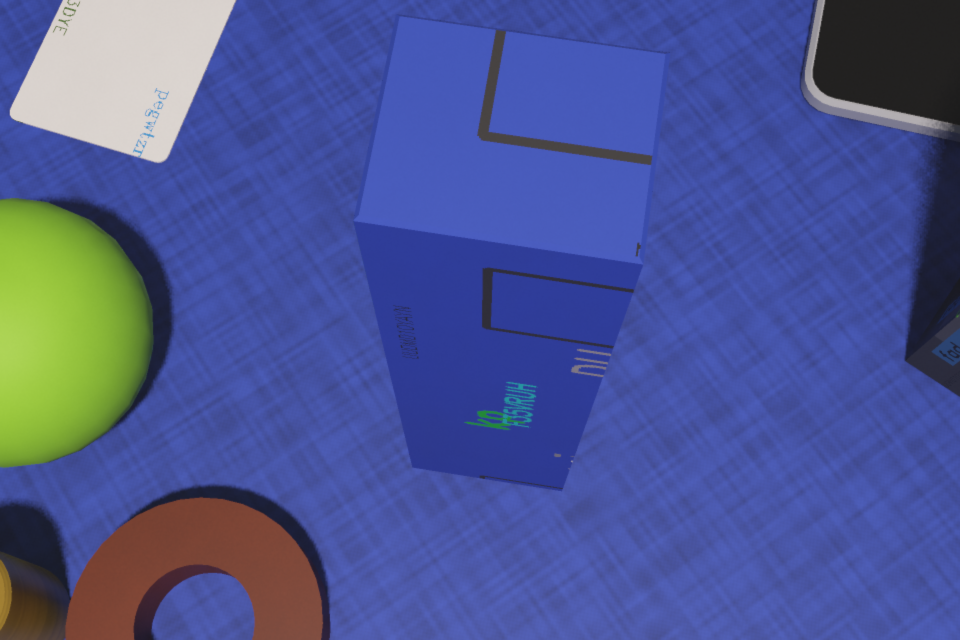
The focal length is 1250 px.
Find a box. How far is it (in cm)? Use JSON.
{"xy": [505, 236], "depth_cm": 18.6}
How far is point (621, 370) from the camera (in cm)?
37.3
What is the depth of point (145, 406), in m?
0.369
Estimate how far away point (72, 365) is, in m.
0.315
